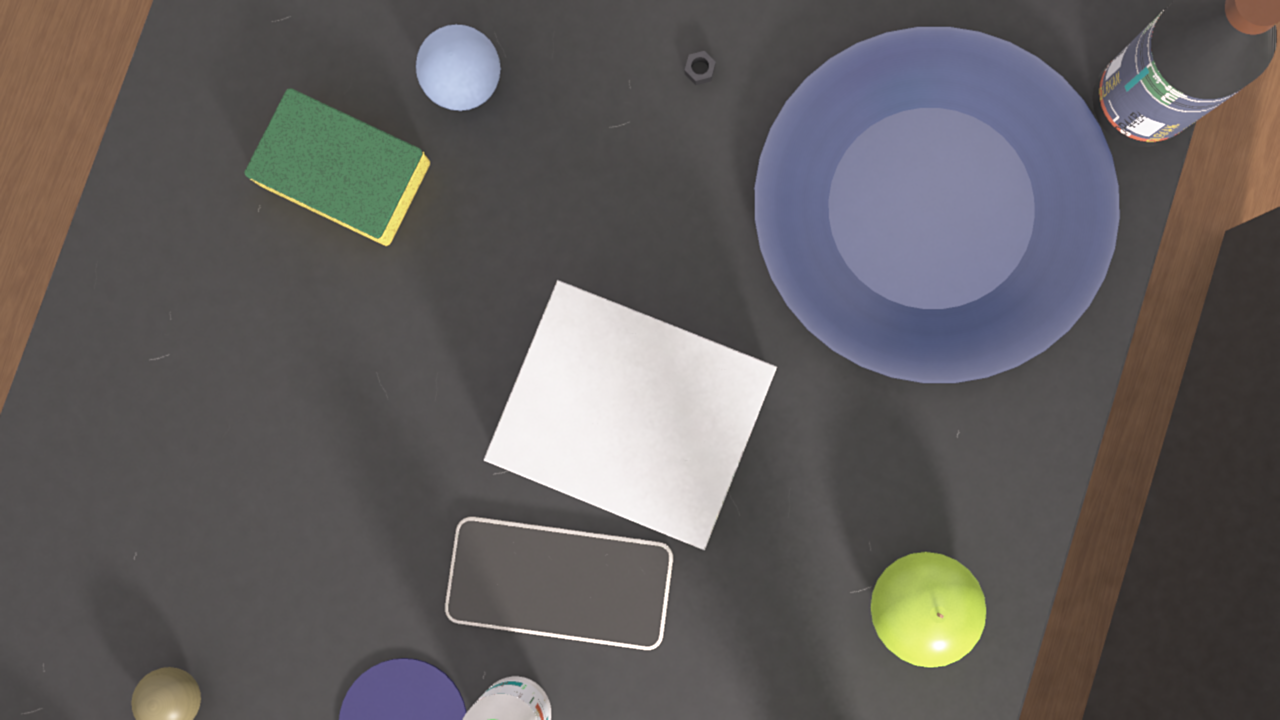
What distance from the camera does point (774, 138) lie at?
0.859 m

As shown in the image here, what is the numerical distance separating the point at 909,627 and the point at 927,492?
106 mm

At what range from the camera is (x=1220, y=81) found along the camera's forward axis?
0.737 meters

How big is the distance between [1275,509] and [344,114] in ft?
3.225

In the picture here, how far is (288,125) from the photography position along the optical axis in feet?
2.821

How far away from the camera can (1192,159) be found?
1.661m

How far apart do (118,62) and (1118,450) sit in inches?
56.26

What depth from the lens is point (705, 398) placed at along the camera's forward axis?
0.798m

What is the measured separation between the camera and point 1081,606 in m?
1.612

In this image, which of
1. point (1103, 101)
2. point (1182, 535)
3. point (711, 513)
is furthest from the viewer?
point (1182, 535)

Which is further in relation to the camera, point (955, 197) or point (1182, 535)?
point (1182, 535)

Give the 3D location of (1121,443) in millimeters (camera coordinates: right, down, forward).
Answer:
(621, 108, 1630)

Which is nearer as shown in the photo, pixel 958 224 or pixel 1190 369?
pixel 958 224

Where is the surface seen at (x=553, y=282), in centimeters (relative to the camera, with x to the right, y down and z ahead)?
(-6.0, -5.4, 87.5)

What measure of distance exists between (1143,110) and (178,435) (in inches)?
26.72

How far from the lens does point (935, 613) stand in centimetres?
78.0

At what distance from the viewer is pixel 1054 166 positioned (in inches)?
33.90
